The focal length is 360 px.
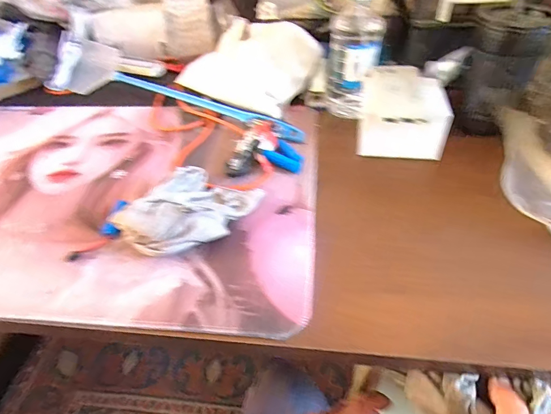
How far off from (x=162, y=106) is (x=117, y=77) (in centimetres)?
13.6

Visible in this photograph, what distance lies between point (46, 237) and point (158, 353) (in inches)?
31.34

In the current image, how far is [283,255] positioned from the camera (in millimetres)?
373

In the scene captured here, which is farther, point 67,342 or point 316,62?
point 67,342

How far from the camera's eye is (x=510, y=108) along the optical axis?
491 millimetres

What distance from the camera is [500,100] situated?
1.630 feet

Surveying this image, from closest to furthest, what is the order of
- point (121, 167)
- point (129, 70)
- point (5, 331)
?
point (121, 167) → point (129, 70) → point (5, 331)

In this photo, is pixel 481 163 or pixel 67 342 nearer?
pixel 481 163

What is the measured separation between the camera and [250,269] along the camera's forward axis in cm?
36.3

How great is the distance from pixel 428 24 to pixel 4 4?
33.87 inches

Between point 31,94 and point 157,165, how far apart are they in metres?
0.41

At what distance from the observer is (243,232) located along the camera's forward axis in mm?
394

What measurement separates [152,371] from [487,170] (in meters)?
1.03

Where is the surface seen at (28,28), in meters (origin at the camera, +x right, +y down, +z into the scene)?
(-0.502, -0.363, 0.725)

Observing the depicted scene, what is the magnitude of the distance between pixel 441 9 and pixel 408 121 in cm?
25.5

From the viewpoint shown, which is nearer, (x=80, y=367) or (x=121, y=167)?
(x=121, y=167)

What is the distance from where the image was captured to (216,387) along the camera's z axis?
1.03 meters

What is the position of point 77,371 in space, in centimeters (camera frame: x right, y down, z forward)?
(-60.6, 50.3, 109.0)

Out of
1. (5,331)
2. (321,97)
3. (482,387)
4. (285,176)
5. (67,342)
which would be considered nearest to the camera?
(482,387)

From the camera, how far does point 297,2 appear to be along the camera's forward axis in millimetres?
695

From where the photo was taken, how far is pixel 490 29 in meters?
0.43

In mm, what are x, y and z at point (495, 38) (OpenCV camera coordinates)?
(263, -201, 426)

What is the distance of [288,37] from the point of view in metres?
0.58
